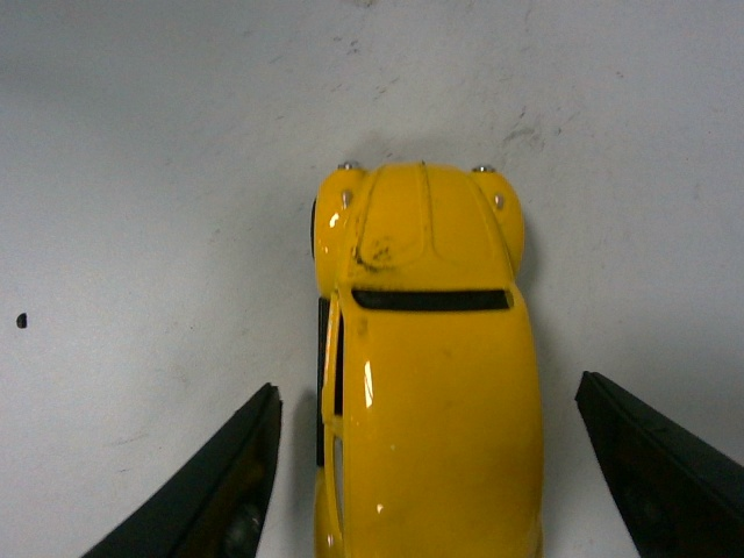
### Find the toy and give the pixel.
(424, 385)

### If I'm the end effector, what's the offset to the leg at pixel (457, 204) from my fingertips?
not in this picture

